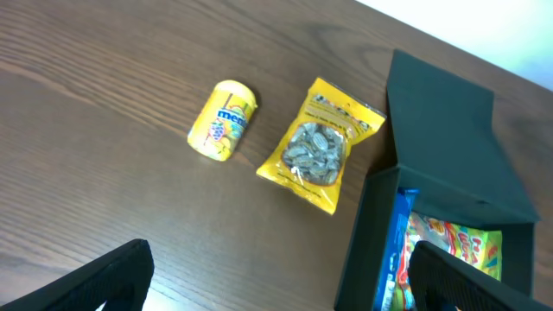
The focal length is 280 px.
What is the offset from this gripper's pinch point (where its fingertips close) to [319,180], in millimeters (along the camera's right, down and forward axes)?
(53, -3, 267)

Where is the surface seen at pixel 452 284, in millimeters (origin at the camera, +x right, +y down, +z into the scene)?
(45, 33, 71)

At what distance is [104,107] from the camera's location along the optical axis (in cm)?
36.2

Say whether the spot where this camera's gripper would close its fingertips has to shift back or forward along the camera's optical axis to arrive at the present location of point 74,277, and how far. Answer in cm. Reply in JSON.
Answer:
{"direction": "back", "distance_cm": 2.9}

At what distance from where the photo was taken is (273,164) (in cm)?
36.6

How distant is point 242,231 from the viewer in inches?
14.03

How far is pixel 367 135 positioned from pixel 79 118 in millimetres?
380

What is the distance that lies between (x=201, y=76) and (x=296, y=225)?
0.811ft

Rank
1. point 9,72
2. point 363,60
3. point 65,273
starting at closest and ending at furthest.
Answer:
point 65,273, point 9,72, point 363,60

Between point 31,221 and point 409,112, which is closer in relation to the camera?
point 31,221

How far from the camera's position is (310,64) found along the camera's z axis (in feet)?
1.445

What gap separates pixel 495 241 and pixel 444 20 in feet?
1.206

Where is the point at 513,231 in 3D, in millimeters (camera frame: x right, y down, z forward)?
(314, 100, 371)

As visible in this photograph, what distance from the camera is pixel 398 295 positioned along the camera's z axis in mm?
351

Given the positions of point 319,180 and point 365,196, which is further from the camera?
point 365,196

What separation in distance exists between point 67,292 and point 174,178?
1.008 feet

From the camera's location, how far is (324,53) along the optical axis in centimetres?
45.2

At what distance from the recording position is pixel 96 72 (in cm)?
37.1

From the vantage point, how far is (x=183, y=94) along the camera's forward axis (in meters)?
0.387

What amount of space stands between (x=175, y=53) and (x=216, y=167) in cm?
17.7

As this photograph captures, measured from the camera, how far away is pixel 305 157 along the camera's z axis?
1.207 feet

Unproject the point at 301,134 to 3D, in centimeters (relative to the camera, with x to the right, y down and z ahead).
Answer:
(2.9, -2.9, 37.5)

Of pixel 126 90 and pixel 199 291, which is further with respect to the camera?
pixel 126 90

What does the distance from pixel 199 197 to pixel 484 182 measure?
37.1cm

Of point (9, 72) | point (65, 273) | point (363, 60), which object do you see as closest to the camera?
point (65, 273)

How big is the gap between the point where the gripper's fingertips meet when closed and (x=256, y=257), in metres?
0.274

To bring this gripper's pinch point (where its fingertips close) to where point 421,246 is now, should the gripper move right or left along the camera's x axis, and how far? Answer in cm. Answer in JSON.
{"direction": "right", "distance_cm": 4.6}
